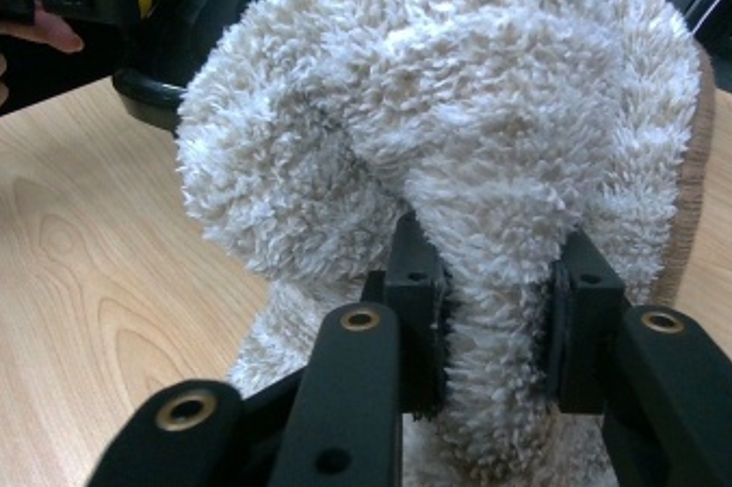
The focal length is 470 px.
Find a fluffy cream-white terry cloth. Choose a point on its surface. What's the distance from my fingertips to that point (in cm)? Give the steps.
Where the fingertips would meet: pixel (473, 262), depth: about 11.2 cm
Fluffy cream-white terry cloth: pixel (445, 152), depth: about 9.0 cm
Ahead = object depth - fingertip depth = 9.0 - 11.2 = -2.2 cm
Right of the fingertips: about -0.7 cm
Down from the fingertips: about -2.3 cm
Distance = sqrt(ahead^2 + right^2 + down^2) = sqrt((-2.2)^2 + (-0.7)^2 + (-2.3)^2) = 3.3 cm
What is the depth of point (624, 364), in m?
0.071
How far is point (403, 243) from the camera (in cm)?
9.2
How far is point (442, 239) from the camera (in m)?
0.090
